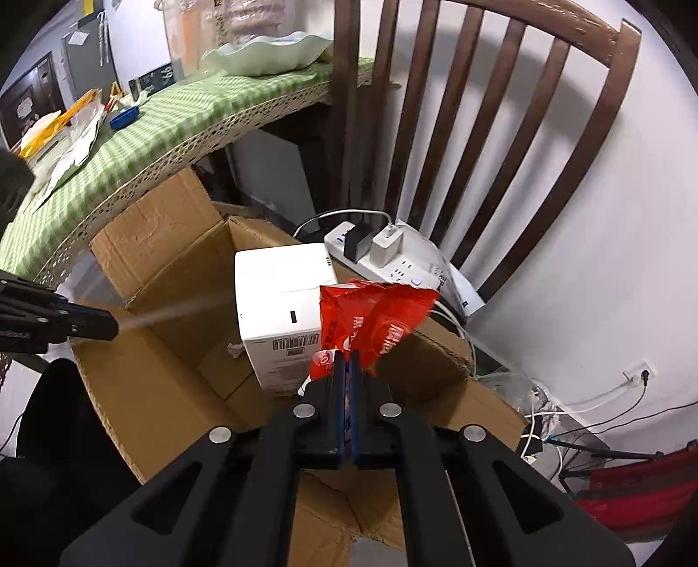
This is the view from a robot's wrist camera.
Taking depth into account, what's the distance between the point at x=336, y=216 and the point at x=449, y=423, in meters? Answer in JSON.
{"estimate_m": 0.441}
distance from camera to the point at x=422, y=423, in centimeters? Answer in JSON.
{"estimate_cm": 7.1}
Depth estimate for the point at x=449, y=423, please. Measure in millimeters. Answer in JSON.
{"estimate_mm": 172}
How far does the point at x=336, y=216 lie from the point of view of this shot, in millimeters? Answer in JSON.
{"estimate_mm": 524}
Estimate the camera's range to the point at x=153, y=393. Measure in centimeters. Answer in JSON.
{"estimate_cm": 15.4}
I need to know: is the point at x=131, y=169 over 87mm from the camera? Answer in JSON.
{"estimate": true}
